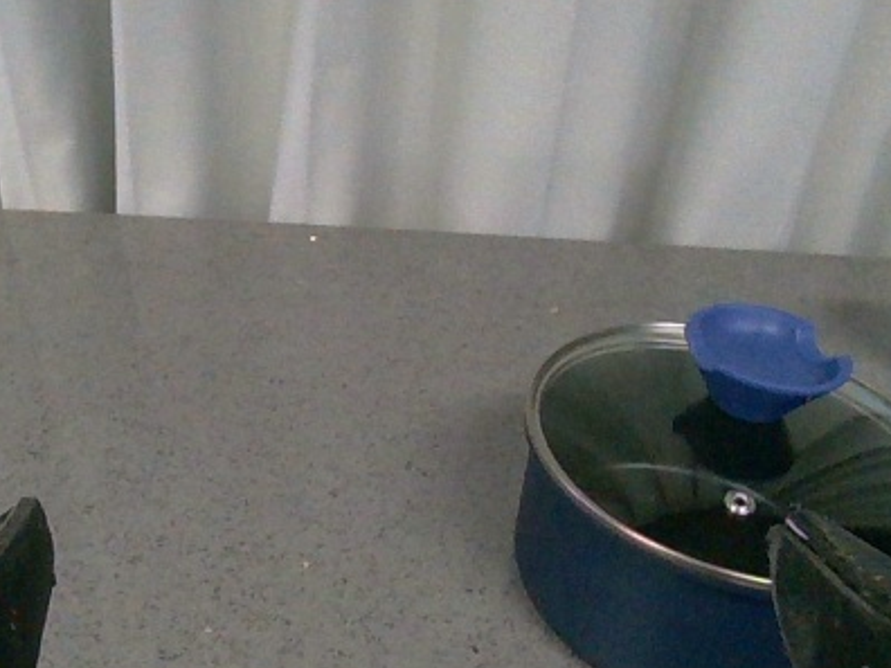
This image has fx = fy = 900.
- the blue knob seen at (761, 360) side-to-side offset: 17 centimeters right
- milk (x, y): can't see any milk
